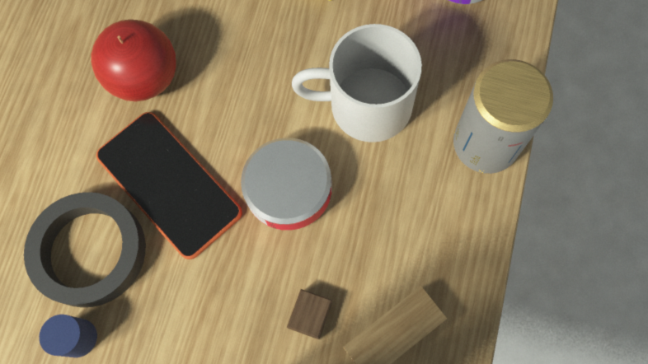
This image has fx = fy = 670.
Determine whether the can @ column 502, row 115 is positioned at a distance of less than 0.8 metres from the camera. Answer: Yes
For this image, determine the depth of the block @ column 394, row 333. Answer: Roughly 0.596 metres
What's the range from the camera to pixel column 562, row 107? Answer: Roughly 1.440 metres
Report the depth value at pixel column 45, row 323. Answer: Roughly 0.587 metres
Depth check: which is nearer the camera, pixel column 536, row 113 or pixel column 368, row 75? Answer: Pixel column 536, row 113
